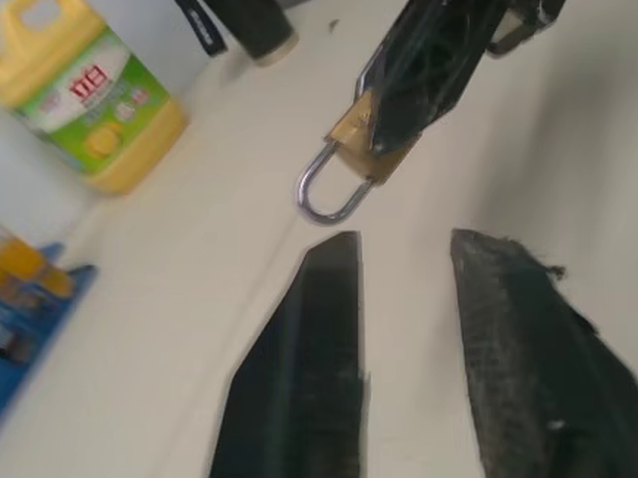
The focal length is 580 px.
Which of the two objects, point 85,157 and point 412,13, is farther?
point 85,157

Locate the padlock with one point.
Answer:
(363, 129)

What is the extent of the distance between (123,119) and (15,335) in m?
0.285

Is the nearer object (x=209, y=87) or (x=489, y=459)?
(x=489, y=459)

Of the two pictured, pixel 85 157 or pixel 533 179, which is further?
pixel 85 157

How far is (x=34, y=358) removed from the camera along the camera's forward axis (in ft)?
1.964

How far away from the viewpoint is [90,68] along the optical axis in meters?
0.704

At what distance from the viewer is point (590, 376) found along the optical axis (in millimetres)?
65

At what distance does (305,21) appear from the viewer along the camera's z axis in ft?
2.644

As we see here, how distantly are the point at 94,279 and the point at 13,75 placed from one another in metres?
0.252

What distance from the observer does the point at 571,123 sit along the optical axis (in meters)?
0.343

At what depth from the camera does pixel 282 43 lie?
755 mm

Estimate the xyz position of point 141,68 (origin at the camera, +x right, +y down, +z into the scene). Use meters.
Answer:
(-0.230, -0.223, 0.755)

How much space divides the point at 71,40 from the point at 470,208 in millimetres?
560

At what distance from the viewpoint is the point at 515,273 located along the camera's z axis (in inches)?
3.08

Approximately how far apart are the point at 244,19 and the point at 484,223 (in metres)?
0.517

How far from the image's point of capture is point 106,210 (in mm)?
769

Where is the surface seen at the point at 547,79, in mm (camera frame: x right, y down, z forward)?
(157, -109, 384)
